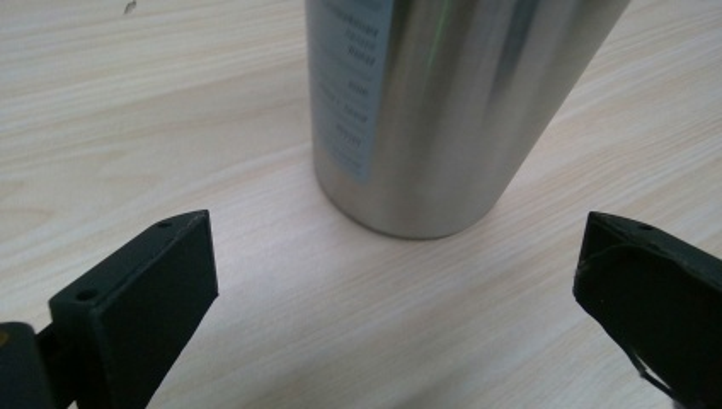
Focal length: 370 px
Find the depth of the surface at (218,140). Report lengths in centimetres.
It's 19.4 centimetres away.
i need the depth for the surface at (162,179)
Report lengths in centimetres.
Roughly 17.8 centimetres.
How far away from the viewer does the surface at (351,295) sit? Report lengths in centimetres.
About 15.3 centimetres from the camera.
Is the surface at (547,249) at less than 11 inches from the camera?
yes
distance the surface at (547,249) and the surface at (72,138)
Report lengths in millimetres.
241 millimetres or so.
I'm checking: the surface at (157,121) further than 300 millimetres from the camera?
no
